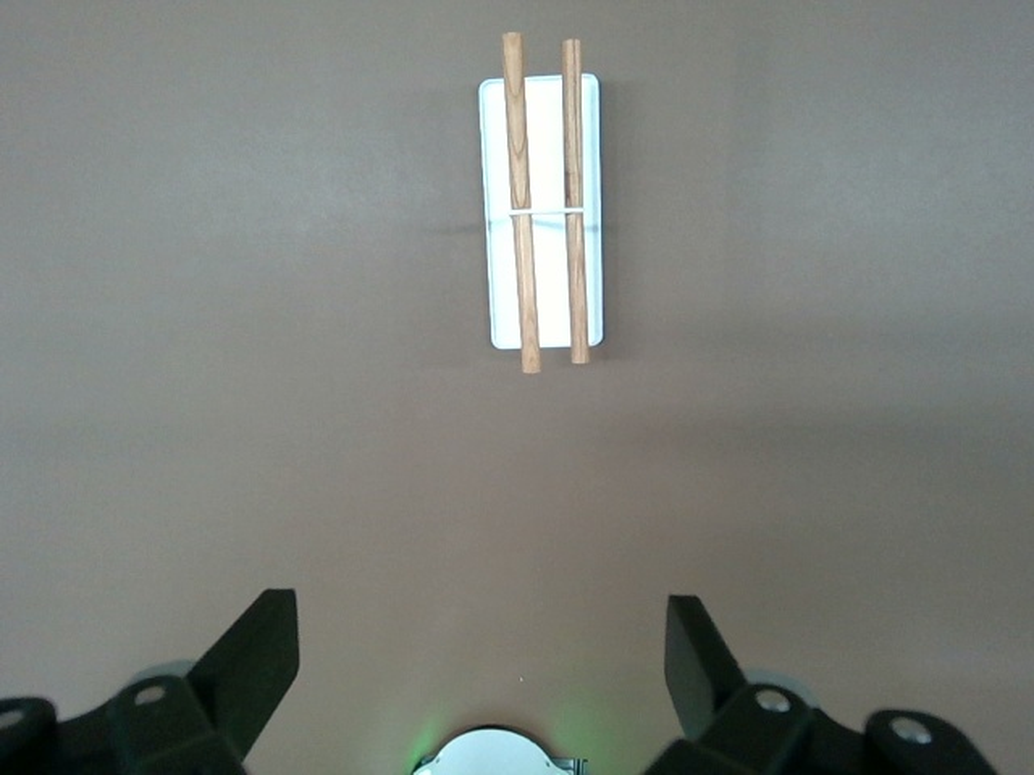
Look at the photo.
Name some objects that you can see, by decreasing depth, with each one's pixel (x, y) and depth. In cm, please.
1. white rectangular tray: [543, 94]; 53.5 cm
2. wooden stick: [571, 49]; 44.8 cm
3. wooden stick: [512, 42]; 42.7 cm

